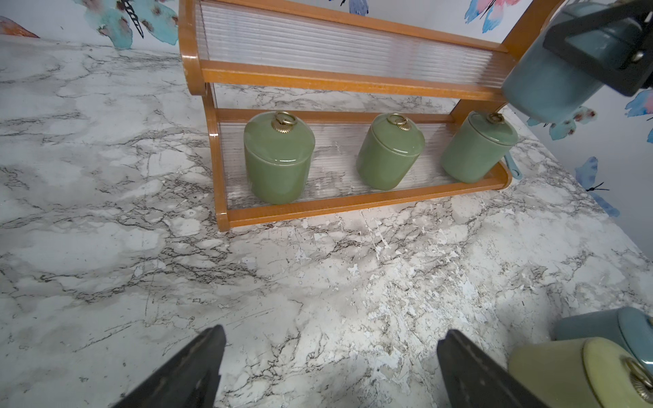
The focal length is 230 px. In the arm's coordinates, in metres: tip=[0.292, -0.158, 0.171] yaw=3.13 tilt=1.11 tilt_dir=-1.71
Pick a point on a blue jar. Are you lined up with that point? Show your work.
Blue jar: at (547, 87)
Going straight down, the gripper lands at: (289, 363)
Gap right in the picture ~ 0.211 m
Gap up in the picture ~ 0.207 m
Picture right, in the arm's axes = (cos(yaw), sin(yaw)) = (cos(3.13), sin(3.13)) = (-1.000, 0.012)
Picture up, in the arm's axes = (-sin(yaw), cos(yaw)) = (-0.012, -1.000)
Move = gap right * picture right + gap up * picture up = 0.211 * (-1.000, 0.012) + 0.207 * (-0.012, -1.000) = (-0.213, -0.204) m
Target = tip + move = (0.292, -0.158) + (-0.213, -0.204) = (0.079, -0.362) m
Length of the move = sqrt((-0.213)**2 + (-0.204)**2) = 0.295 m
Lined up (within 0.02 m)? 0.295 >= 0.02, so no
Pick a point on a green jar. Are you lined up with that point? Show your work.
Green jar: at (280, 139)
Going straight down, the gripper lands at: (289, 363)
Gap right in the picture ~ -0.037 m
Gap up in the picture ~ 0.169 m
Picture right, in the arm's axes = (cos(yaw), sin(yaw)) = (cos(3.13), sin(3.13)) = (-1.000, 0.012)
Picture up, in the arm's axes = (-sin(yaw), cos(yaw)) = (-0.012, -1.000)
Move = gap right * picture right + gap up * picture up = -0.037 * (-1.000, 0.012) + 0.169 * (-0.012, -1.000) = (0.035, -0.169) m
Target = tip + move = (0.292, -0.158) + (0.035, -0.169) = (0.327, -0.327) m
Length of the move = sqrt(0.035**2 + (-0.169)**2) = 0.173 m
Lined up (within 0.02 m)? 0.173 >= 0.02, so no
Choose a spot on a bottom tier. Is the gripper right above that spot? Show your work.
Bottom tier: at (336, 191)
Going straight down, the gripper lands at: (289, 363)
Gap right in the picture ~ 0.050 m
Gap up in the picture ~ 0.201 m
Picture right, in the arm's axes = (cos(yaw), sin(yaw)) = (cos(3.13), sin(3.13)) = (-1.000, 0.012)
Picture up, in the arm's axes = (-sin(yaw), cos(yaw)) = (-0.012, -1.000)
Move = gap right * picture right + gap up * picture up = 0.050 * (-1.000, 0.012) + 0.201 * (-0.012, -1.000) = (-0.052, -0.200) m
Target = tip + move = (0.292, -0.158) + (-0.052, -0.200) = (0.240, -0.358) m
Length of the move = sqrt((-0.052)**2 + (-0.200)**2) = 0.207 m
Lined up (within 0.02 m)? 0.207 >= 0.02, so no
